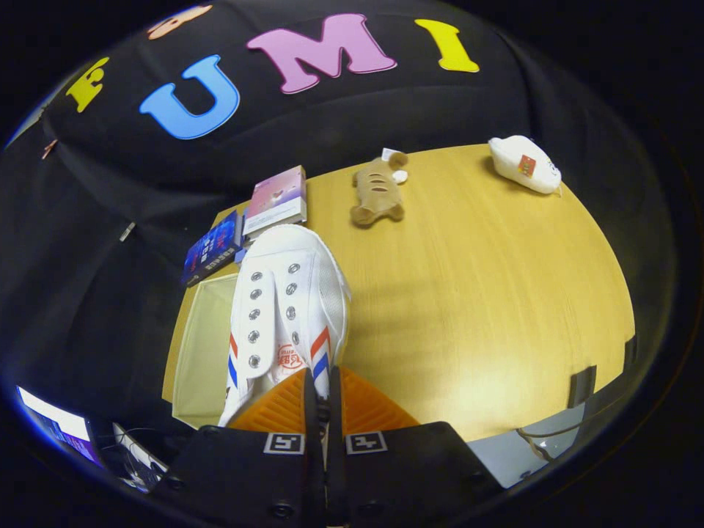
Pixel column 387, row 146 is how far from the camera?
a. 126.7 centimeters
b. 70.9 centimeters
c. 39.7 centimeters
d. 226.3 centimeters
b
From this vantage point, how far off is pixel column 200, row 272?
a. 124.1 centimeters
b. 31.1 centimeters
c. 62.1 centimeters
c
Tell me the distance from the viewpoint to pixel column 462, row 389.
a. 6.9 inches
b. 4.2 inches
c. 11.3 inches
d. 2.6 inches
c
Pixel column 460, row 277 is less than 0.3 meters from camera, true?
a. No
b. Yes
a
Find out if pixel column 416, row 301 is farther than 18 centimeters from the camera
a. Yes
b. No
a
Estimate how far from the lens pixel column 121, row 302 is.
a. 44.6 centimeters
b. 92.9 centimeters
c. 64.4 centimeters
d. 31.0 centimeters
c
